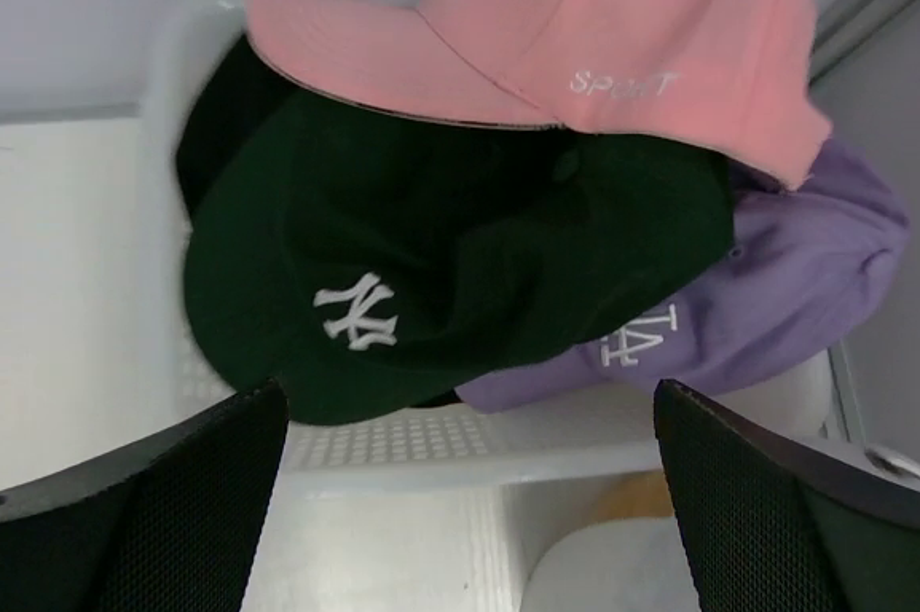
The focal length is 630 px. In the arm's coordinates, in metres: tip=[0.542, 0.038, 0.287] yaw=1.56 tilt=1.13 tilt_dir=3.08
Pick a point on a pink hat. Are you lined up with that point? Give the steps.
Pink hat: at (673, 34)
Going straight down, the gripper lands at: (437, 433)
Gap right in the picture ~ 0.083 m
Gap up in the picture ~ 0.145 m
Picture right, in the arm's axes = (cos(yaw), sin(yaw)) = (cos(1.56), sin(1.56)) = (0.011, 1.000)
Picture up, in the arm's axes = (-sin(yaw), cos(yaw)) = (-1.000, 0.011)
Move = gap right * picture right + gap up * picture up = 0.083 * (0.011, 1.000) + 0.145 * (-1.000, 0.011) = (-0.144, 0.085) m
Target = tip + move = (0.542, 0.038) + (-0.144, 0.085) = (0.398, 0.123) m
Distance to move = sqrt((-0.144)**2 + 0.085**2) = 0.167 m
Lined up (within 0.02 m)? 0.167 >= 0.02, so no
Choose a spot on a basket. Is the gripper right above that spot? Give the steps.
Basket: at (589, 432)
Going straight down, the gripper lands at: (437, 433)
Gap right in the picture ~ 0.081 m
Gap up in the picture ~ 0.000 m
Picture right, in the arm's axes = (cos(yaw), sin(yaw)) = (cos(1.56), sin(1.56)) = (0.011, 1.000)
Picture up, in the arm's axes = (-sin(yaw), cos(yaw)) = (-1.000, 0.011)
Move = gap right * picture right + gap up * picture up = 0.081 * (0.011, 1.000) + 0.000 * (-1.000, 0.011) = (0.001, 0.081) m
Target = tip + move = (0.542, 0.038) + (0.001, 0.081) = (0.543, 0.119) m
Distance to move = sqrt(0.001**2 + 0.081**2) = 0.081 m
Lined up (within 0.02 m)? 0.081 >= 0.02, so no
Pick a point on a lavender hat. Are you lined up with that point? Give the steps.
Lavender hat: at (809, 271)
Going straight down, the gripper lands at: (437, 433)
Gap right in the picture ~ 0.166 m
Gap up in the picture ~ 0.069 m
Picture right, in the arm's axes = (cos(yaw), sin(yaw)) = (cos(1.56), sin(1.56)) = (0.011, 1.000)
Picture up, in the arm's axes = (-sin(yaw), cos(yaw)) = (-1.000, 0.011)
Move = gap right * picture right + gap up * picture up = 0.166 * (0.011, 1.000) + 0.069 * (-1.000, 0.011) = (-0.067, 0.167) m
Target = tip + move = (0.542, 0.038) + (-0.067, 0.167) = (0.475, 0.205) m
Distance to move = sqrt((-0.067)**2 + 0.167**2) = 0.180 m
Lined up (within 0.02 m)? 0.180 >= 0.02, so no
